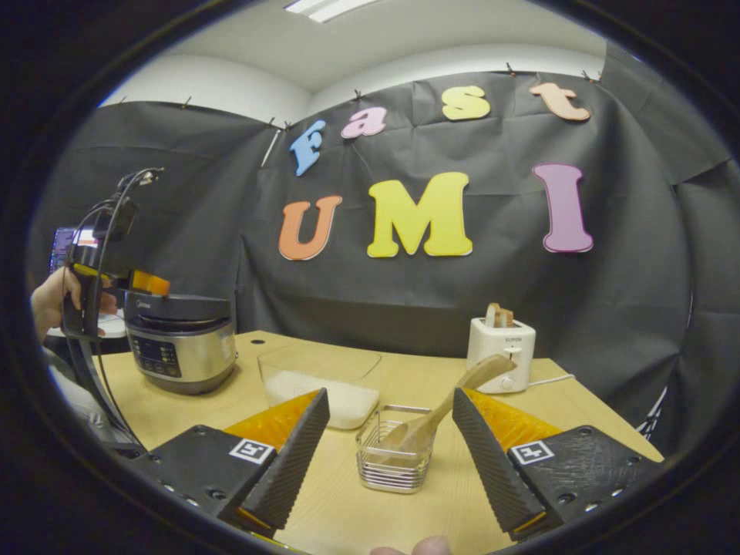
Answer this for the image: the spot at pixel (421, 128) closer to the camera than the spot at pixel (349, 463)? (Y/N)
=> N
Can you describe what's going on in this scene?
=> A gripper with two black and orange jaws is held over a light wooden table set with kitchen items, including a wire basket with a wooden utensil in it. Behind the table, colourful letters hang on a black cloth backdrop. At the left, someone's hand is holding another piece of equipment.
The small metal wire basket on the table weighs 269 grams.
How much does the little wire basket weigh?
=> The wire basket weighs 269 grams.
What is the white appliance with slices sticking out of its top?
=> It is a toaster.
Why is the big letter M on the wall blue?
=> The big letter M is actually yellow, not blue.
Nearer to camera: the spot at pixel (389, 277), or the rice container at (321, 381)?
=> The rice container at (321, 381)
